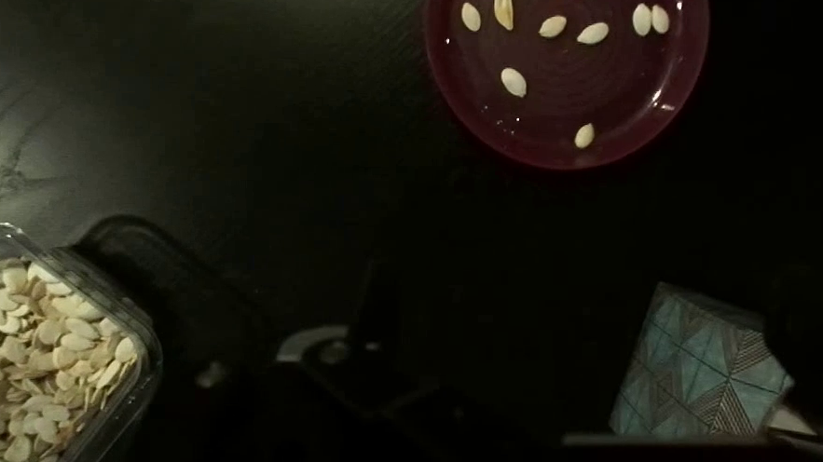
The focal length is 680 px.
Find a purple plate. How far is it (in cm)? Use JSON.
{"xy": [616, 84], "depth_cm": 47.0}
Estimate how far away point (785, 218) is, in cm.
48.9
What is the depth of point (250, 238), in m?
0.470
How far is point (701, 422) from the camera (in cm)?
37.5
